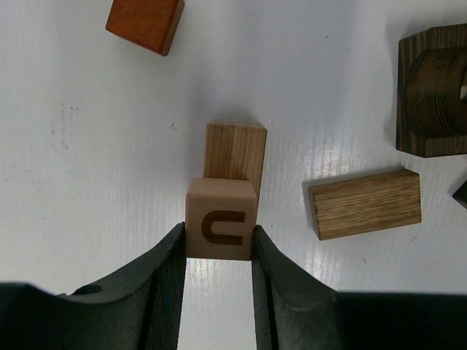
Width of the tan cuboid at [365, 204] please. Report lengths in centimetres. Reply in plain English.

The width across the tan cuboid at [365, 204] works out to 3.3 cm.

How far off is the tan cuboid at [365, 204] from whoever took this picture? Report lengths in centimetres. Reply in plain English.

The distance between the lens and the tan cuboid at [365, 204] is 17.8 cm.

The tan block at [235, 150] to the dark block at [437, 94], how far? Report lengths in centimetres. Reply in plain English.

distance from the tan block at [235, 150] to the dark block at [437, 94] is roughly 11.0 cm

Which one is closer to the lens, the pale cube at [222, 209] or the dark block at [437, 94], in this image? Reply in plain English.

Of the pale cube at [222, 209] and the dark block at [437, 94], the shallower in depth is the pale cube.

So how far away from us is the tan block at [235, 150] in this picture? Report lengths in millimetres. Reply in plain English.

In camera coordinates, the tan block at [235, 150] has a depth of 156 mm.

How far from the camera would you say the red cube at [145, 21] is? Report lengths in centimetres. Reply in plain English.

The distance from the camera to the red cube at [145, 21] is 15.5 cm.

